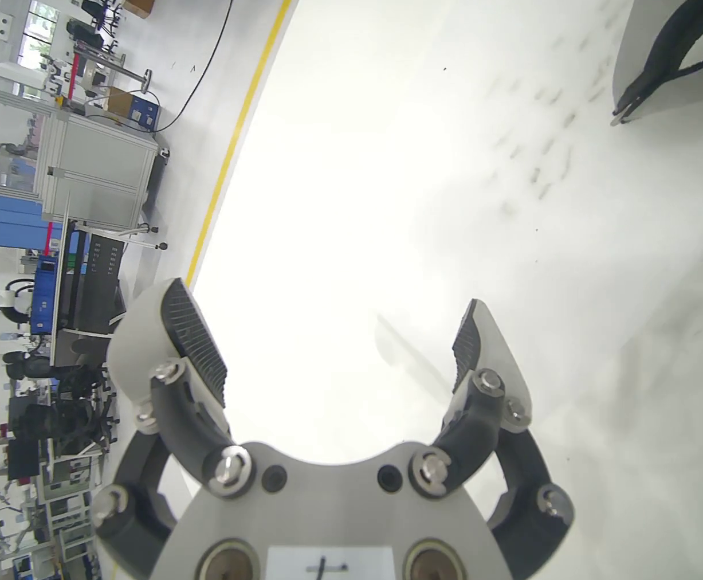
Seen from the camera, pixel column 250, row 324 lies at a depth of 316 mm.
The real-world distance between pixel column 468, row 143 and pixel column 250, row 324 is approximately 276 mm.
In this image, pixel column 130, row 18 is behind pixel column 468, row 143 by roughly 4277 mm.
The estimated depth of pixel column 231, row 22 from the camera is 1894 mm.
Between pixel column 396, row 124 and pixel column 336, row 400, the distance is 235 mm.
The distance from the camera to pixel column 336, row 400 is 241 mm.
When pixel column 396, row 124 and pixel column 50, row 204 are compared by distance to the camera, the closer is pixel column 396, row 124.
